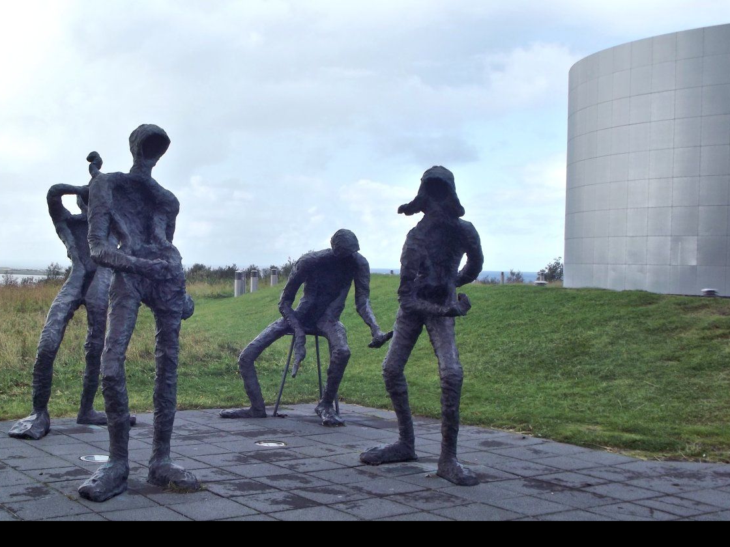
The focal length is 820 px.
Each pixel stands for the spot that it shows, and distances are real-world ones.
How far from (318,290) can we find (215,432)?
204 cm

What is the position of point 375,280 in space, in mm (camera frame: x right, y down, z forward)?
(342, 218, 26142)

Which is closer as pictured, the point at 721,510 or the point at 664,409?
the point at 721,510

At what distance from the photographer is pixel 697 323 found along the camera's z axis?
44.7 ft

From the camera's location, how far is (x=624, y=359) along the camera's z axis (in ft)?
41.4

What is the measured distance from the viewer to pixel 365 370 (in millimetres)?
14727

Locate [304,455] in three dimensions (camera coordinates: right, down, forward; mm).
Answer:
(-530, 1584, 7150)

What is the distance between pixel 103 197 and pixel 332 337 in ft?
13.4

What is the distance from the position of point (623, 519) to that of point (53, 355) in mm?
5420

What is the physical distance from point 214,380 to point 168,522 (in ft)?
26.9

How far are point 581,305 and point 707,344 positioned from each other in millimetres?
4013

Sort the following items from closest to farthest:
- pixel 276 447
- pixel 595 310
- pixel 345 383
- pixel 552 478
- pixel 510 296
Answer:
pixel 552 478 → pixel 276 447 → pixel 345 383 → pixel 595 310 → pixel 510 296

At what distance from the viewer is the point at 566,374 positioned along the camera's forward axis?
12512 millimetres

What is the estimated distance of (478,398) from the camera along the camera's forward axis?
11217 mm

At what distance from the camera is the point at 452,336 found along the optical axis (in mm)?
6608

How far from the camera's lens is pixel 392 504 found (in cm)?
539

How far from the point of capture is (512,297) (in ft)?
61.0

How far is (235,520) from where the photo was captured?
487 centimetres

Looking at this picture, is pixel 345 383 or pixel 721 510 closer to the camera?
pixel 721 510

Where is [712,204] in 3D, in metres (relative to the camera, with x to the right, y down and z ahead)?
(9.60, -1.90, 22.79)

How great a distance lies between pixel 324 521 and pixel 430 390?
7398 mm

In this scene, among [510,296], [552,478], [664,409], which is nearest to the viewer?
[552,478]

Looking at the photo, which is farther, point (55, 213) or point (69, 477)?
point (55, 213)
